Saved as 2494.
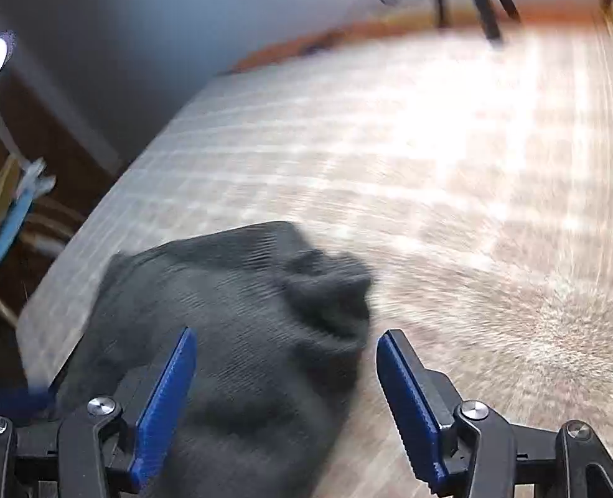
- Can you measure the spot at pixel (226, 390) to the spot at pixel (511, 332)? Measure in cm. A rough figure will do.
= 13
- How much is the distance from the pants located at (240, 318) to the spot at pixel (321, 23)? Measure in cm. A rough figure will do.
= 48
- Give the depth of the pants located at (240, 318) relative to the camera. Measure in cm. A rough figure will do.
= 18
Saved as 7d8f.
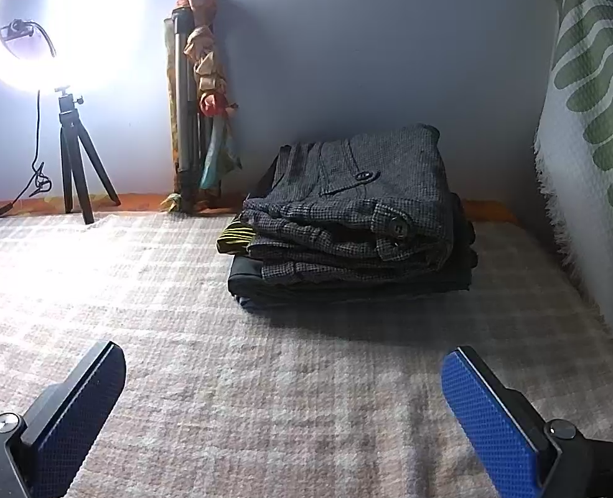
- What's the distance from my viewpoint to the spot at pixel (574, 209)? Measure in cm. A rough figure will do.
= 41
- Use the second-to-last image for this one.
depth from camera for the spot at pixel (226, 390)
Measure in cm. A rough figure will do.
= 16
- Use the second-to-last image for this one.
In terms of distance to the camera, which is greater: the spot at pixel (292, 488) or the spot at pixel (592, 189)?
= spot at pixel (592, 189)
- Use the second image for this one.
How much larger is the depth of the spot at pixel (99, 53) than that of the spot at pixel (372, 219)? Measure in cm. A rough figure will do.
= 16
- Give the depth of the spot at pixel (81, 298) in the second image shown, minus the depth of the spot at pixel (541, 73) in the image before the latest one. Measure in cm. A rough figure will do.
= 13
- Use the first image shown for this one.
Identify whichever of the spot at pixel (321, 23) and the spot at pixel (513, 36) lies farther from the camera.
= spot at pixel (321, 23)
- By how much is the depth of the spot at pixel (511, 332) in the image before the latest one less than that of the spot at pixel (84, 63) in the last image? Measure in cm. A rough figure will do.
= 29
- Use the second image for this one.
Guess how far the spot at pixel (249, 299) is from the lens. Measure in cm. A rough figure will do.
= 36
